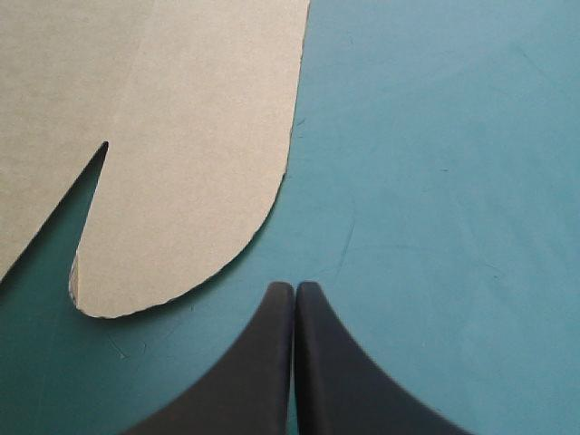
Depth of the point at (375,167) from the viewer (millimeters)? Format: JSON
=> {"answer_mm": 254}
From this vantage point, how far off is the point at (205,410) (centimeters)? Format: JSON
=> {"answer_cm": 6.4}
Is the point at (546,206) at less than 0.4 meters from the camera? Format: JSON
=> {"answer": true}
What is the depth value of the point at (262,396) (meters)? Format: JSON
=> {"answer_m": 0.069}
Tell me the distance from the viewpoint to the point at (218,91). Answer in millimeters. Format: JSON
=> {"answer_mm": 268}
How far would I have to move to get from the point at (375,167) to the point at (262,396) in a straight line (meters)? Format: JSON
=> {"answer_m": 0.199}
